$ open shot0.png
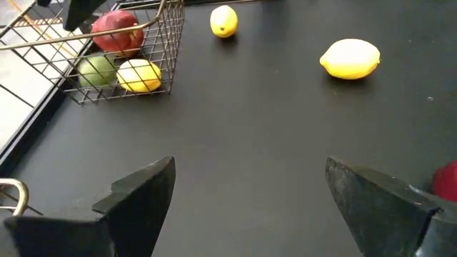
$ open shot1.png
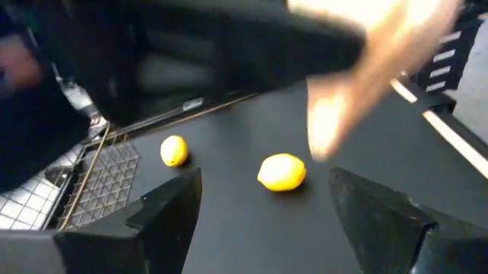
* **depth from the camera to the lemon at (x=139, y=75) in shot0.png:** 348 mm
